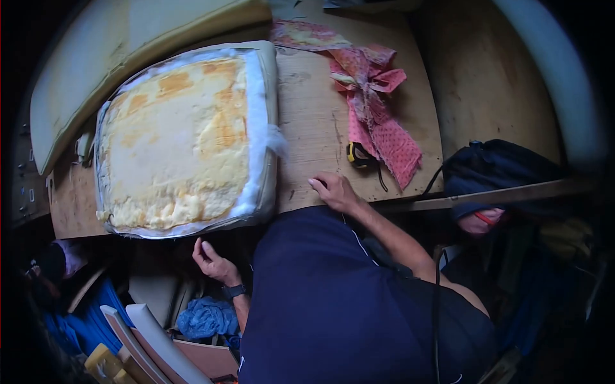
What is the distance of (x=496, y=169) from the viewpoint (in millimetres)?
350

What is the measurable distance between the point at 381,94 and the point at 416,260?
45.7cm

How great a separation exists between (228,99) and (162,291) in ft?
5.66

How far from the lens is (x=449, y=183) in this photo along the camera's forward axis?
1.726 feet

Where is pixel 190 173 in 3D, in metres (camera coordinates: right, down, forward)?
(-0.288, -0.067, 0.391)

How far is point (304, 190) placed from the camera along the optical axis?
1.861 feet

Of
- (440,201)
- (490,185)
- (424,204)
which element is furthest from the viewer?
(424,204)

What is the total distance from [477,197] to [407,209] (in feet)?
1.00

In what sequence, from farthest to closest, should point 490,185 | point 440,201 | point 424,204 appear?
point 424,204 → point 440,201 → point 490,185

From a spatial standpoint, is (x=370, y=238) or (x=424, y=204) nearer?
(x=370, y=238)

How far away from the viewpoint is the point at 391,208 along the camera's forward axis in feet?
2.42

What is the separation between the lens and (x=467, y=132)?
1.821ft

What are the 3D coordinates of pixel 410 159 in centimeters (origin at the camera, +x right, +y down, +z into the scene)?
(31.0, -13.7, 56.8)

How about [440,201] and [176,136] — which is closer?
[176,136]

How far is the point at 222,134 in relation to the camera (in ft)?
1.28

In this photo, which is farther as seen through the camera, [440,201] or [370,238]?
[440,201]

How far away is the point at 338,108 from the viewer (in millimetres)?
538

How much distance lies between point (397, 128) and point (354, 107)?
0.15m

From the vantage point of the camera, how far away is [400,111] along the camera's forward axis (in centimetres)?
59.9

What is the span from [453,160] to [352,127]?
1.148ft

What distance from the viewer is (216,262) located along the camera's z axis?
0.40 metres

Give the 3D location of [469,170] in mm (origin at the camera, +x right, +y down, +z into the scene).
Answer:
(452, -93, 432)

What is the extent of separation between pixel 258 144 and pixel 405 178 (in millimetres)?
458
